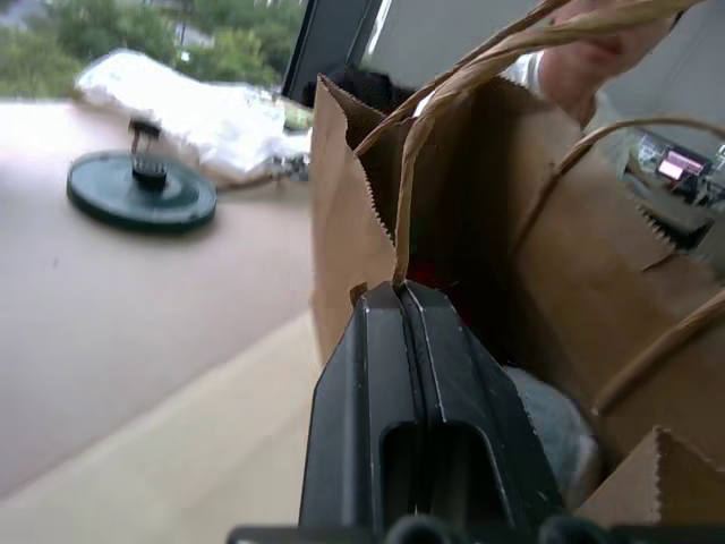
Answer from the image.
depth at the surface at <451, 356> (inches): 2.7
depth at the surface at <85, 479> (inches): 7.9
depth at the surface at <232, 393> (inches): 10.5
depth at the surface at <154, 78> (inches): 20.5
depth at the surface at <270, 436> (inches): 9.9
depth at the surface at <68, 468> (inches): 8.0
